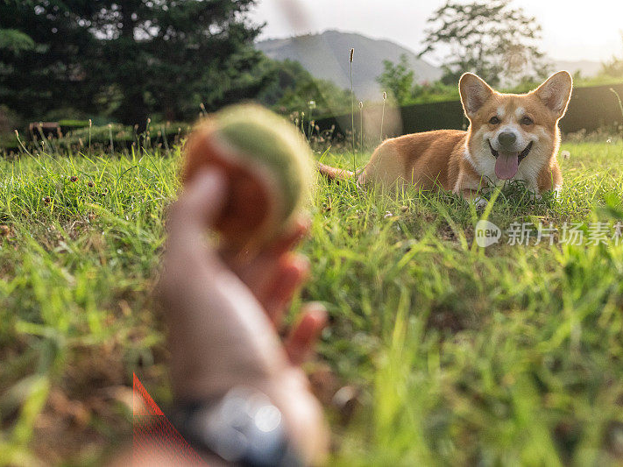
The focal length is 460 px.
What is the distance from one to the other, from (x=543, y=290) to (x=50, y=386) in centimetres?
153

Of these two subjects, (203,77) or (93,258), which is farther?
(203,77)

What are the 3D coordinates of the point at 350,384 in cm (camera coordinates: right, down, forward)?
(11, 41, 127)

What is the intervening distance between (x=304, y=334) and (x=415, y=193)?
7.22 feet

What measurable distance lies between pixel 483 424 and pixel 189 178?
0.95 m

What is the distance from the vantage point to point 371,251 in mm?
1851

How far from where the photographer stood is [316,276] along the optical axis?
5.58 feet

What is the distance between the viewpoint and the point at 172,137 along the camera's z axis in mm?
11408

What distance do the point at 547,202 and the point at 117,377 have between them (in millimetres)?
2643

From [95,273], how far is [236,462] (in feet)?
3.79

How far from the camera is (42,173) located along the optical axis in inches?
131

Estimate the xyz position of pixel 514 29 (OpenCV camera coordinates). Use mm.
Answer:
(11190, -11237, 25370)

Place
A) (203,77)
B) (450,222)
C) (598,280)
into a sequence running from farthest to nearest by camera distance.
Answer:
(203,77) > (450,222) > (598,280)

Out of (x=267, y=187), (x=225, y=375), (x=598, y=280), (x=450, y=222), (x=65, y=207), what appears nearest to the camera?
(x=225, y=375)

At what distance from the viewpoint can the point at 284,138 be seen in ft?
3.88

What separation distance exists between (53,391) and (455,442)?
1010 mm

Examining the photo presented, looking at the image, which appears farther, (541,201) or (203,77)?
(203,77)

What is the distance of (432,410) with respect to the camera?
3.77 ft

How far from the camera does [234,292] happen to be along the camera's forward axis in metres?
1.03

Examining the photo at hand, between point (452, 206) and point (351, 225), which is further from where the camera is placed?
point (452, 206)

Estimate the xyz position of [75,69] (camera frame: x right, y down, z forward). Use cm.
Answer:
(-725, -504, 1439)

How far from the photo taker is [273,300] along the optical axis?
1.29 m

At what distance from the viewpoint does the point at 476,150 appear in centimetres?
337
